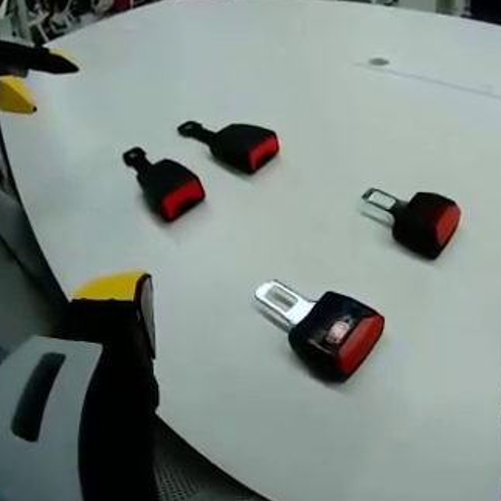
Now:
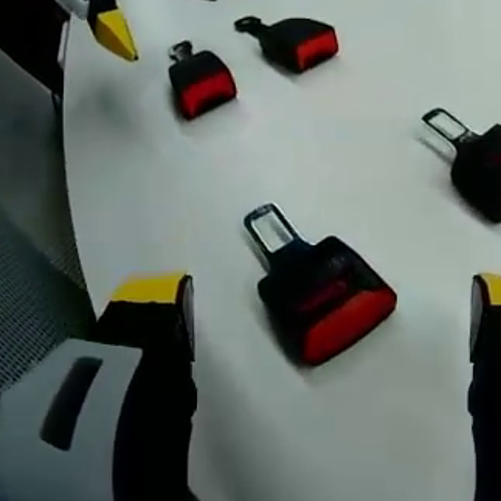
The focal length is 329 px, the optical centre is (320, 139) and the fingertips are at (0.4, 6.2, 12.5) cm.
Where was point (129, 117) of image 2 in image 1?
[105, 218]
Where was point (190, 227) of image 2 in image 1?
[208, 308]
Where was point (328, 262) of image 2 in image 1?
[335, 307]
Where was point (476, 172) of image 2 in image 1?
[412, 228]
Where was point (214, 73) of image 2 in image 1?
[185, 181]
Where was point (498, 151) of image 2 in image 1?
[424, 210]
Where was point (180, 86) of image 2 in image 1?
[159, 195]
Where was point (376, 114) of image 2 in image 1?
[323, 199]
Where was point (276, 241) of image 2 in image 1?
[286, 304]
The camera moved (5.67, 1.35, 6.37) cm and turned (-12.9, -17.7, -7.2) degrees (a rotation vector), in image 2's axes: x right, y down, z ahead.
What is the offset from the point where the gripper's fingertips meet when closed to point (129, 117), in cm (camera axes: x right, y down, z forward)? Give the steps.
Match in image 1: (105, 218)
Lens distortion: too large to triangulate
Depth ~ 28.3 cm
Right of the camera ~ -18.6 cm
Down from the camera ~ -2.2 cm
Offset = (right, down, depth) - fingertips = (-18.6, -2.2, 28.3) - (0.4, 6.2, 12.5) = (-19.0, -8.4, 15.8) cm
Would closing now pinch that exact spot? no
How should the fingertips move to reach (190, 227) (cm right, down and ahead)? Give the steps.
Match in image 1: (208, 308)
Lens distortion: too large to triangulate
Depth ~ 19.0 cm
Right of the camera ~ -8.2 cm
Down from the camera ~ 5.5 cm
Offset = (right, down, depth) - fingertips = (-8.2, 5.5, 19.0) - (0.4, 6.2, 12.5) = (-8.6, -0.7, 6.5) cm
Would closing now pinch that exact spot? no
